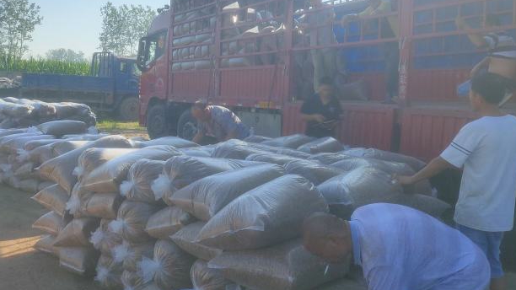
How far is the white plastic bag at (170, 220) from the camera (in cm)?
269.9
